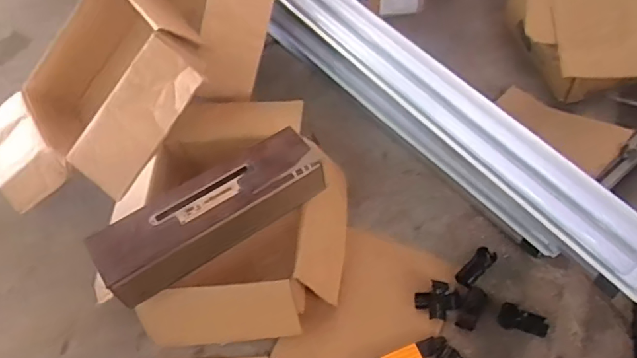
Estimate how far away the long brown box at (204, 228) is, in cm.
82.8
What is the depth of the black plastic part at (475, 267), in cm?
93.1
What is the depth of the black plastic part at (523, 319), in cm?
88.8
